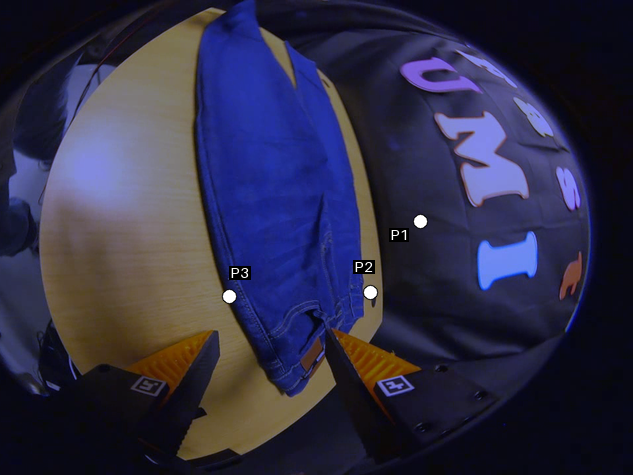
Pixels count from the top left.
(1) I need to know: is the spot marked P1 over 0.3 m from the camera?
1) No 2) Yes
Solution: 2
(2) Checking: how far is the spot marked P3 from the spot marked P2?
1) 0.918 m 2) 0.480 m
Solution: 2
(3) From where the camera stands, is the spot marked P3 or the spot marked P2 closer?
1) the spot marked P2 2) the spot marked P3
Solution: 2
